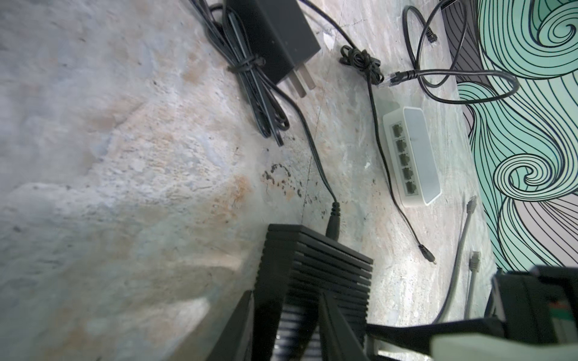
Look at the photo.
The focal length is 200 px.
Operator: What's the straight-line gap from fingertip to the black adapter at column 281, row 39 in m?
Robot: 0.127 m
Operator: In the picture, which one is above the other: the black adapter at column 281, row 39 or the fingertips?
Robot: the black adapter at column 281, row 39
